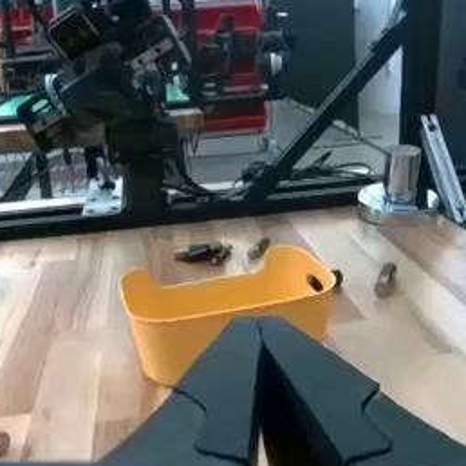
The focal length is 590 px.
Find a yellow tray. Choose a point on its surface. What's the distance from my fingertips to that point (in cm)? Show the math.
Where the fingertips would meet: pixel (265, 345), depth ≈ 11.0 cm
Yellow tray: pixel (183, 327), depth ≈ 38.5 cm
Forward = object depth - fingertip depth = 38.5 - 11.0 = 27.5 cm
Right of the fingertips ≈ -2.8 cm
Down from the fingertips ≈ 3.7 cm
Straight-line distance = √(forward² + right² + down²) = √(27.5² + (-2.8)² + 3.7²) = 27.9 cm
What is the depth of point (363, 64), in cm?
71.0
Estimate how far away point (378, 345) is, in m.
0.45
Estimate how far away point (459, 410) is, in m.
0.37
